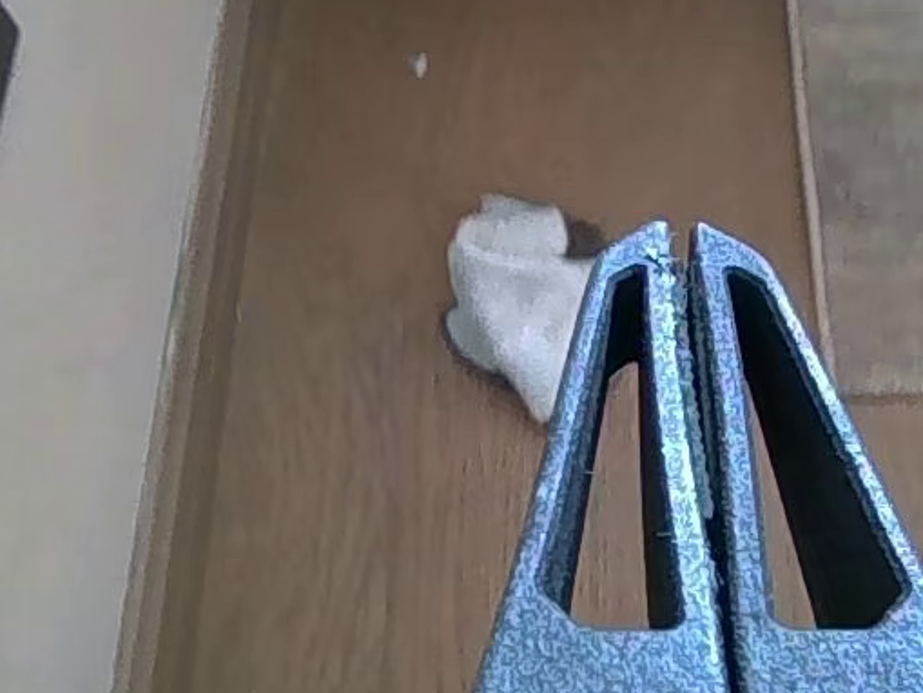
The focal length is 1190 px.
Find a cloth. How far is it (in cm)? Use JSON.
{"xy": [512, 303], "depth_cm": 75.0}
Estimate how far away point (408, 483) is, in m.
0.766
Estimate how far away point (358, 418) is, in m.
0.785
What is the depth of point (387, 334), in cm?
80.8
